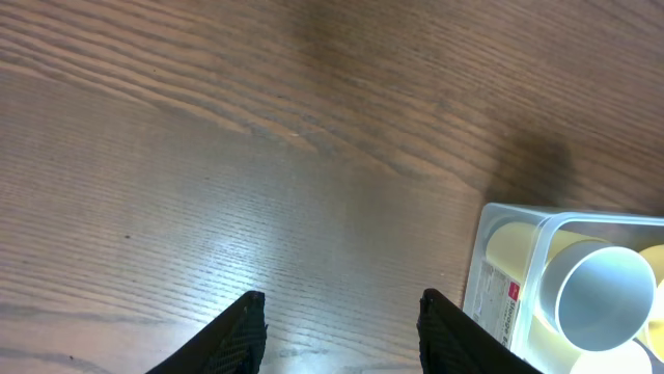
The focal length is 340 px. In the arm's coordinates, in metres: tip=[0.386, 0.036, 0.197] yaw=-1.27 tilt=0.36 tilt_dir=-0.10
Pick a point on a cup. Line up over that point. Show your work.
Cup: at (596, 297)
Going straight down, the gripper lands at: (299, 195)
Offset right in the image: about 0.209 m
Offset up in the image: about -0.063 m
Image right, in the arm's axes = (cos(yaw), sin(yaw)) = (cos(-1.27), sin(-1.27)) = (0.296, -0.955)
Image up, in the arm's axes = (-sin(yaw), cos(yaw)) = (0.955, 0.296)
Move = offset right * image right + offset up * image up = 0.209 * (0.296, -0.955) + (-0.063) * (0.955, 0.296) = (0.002, -0.218) m
New position = tip + move = (0.386, 0.036) + (0.002, -0.218) = (0.388, -0.182) m
Length of the move = sqrt(0.002^2 + (-0.218)^2) = 0.218 m
Lined up already (within 0.02 m)? 0.218 >= 0.02, so no
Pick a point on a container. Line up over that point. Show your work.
Container: at (545, 229)
Going straight down, the gripper lands at: (299, 195)
Offset right in the image: about 0.161 m
Offset up in the image: about -0.010 m
Image right, in the arm's axes = (cos(yaw), sin(yaw)) = (cos(-1.27), sin(-1.27)) = (0.296, -0.955)
Image up, in the arm's axes = (-sin(yaw), cos(yaw)) = (0.955, 0.296)
Move = offset right * image right + offset up * image up = 0.161 * (0.296, -0.955) + (-0.010) * (0.955, 0.296) = (0.038, -0.157) m
New position = tip + move = (0.386, 0.036) + (0.038, -0.157) = (0.424, -0.121) m
Length of the move = sqrt(0.038^2 + (-0.157)^2) = 0.162 m
Lined up already (within 0.02 m)? 0.162 >= 0.02, so no
